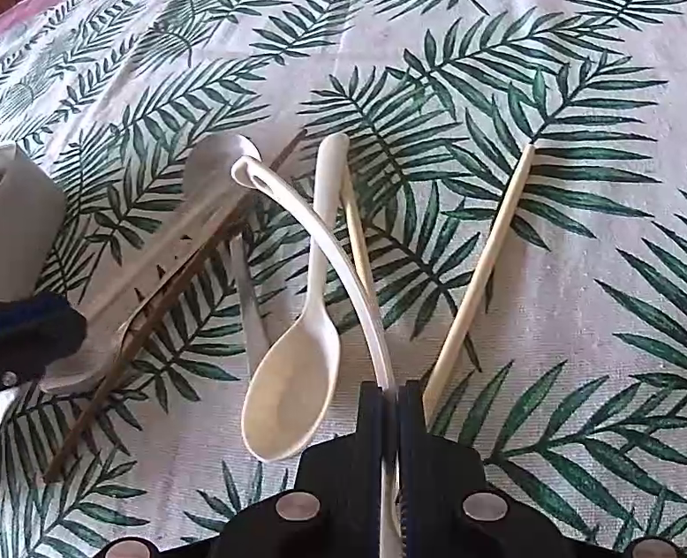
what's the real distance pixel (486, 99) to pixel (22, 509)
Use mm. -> 293 millimeters
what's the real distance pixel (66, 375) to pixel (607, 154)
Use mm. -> 258 millimeters
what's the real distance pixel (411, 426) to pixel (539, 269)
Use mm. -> 105 millimeters
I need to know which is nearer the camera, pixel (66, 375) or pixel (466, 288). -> Pixel (466, 288)
